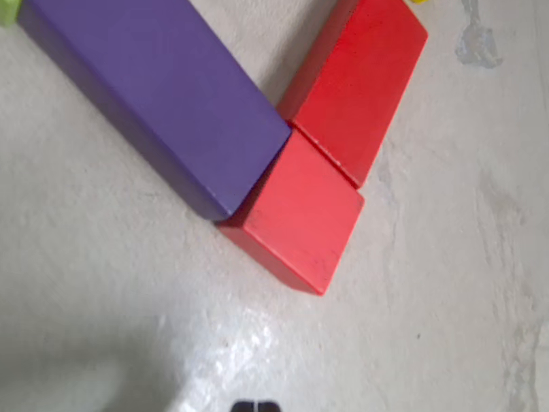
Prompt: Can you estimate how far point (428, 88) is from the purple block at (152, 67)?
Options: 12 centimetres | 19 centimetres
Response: 12 centimetres

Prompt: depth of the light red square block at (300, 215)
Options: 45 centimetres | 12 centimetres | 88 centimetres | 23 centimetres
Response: 12 centimetres

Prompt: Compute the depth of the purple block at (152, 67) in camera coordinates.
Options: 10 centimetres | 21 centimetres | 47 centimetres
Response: 10 centimetres

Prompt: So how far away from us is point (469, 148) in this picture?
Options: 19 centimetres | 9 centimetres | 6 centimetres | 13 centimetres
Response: 19 centimetres

